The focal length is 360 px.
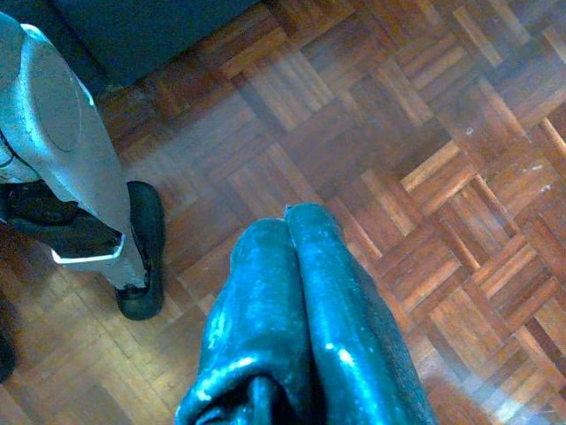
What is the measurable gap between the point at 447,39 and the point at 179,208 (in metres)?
0.644

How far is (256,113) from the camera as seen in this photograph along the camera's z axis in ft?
2.181

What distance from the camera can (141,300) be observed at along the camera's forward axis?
1.839ft

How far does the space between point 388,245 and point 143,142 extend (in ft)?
1.627

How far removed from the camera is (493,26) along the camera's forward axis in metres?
0.748

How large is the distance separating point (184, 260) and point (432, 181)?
1.655 ft

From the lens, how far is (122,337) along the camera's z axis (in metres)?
0.605

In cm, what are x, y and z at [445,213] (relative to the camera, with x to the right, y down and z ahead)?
(32.6, 1.3, 70.5)

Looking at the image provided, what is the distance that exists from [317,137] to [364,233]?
20.4cm

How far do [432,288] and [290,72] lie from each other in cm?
50.2

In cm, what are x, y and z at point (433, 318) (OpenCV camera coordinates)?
(29.5, 21.6, 68.4)

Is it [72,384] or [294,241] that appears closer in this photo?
[294,241]

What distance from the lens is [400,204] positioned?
0.692 metres

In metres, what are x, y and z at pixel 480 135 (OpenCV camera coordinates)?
(0.411, -0.150, 0.728)

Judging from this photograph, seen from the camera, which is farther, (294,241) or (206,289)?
(206,289)

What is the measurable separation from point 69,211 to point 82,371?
1.477ft

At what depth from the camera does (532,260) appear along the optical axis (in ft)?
2.369

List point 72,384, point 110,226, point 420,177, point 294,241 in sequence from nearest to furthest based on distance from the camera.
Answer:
point 294,241 < point 110,226 < point 72,384 < point 420,177

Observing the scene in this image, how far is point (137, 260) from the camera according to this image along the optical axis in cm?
47.4

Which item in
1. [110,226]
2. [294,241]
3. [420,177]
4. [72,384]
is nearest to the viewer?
[294,241]

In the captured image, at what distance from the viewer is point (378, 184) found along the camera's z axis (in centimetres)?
68.8

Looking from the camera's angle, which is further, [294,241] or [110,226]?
[110,226]

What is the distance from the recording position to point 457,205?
71.0 centimetres
